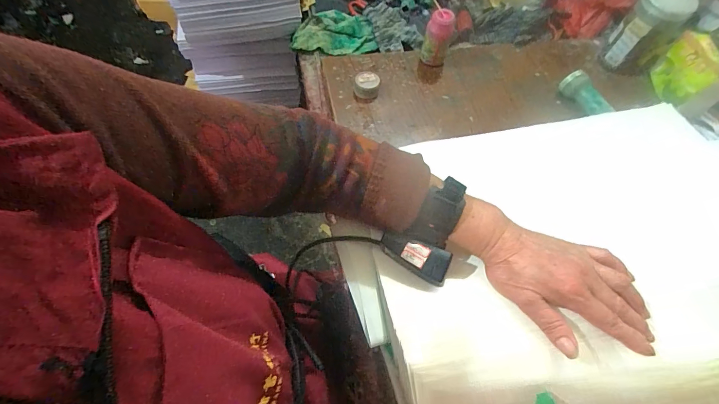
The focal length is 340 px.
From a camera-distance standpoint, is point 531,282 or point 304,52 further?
point 304,52

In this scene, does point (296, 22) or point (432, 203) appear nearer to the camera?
point (432, 203)

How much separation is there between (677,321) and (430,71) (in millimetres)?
523

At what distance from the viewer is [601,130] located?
0.476 m

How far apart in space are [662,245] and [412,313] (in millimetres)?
295

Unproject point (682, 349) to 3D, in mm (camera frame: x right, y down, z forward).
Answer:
(288, 132, 305)

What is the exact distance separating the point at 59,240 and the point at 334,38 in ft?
2.303

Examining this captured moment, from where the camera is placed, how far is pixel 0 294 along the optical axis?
121 mm

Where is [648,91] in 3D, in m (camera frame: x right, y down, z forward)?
(0.594, -0.228, 0.701)

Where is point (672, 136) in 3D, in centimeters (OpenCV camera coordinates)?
(43.7, -9.2, 47.7)

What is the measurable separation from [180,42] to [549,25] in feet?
2.726

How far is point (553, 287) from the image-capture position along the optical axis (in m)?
0.295

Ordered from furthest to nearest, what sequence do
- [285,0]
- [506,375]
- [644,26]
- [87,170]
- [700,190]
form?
[285,0], [644,26], [700,190], [506,375], [87,170]

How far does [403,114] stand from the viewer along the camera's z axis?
611 millimetres

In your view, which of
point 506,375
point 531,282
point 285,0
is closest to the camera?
point 506,375

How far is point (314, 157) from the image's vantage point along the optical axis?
311 mm

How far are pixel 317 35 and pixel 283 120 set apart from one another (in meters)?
0.517

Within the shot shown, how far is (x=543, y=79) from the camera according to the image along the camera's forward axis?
685 mm

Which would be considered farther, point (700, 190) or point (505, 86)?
point (505, 86)

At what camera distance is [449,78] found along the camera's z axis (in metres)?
0.651

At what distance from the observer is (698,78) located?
57.7 centimetres

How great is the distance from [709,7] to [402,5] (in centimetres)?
60.2

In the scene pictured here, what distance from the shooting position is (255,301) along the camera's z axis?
0.313 meters
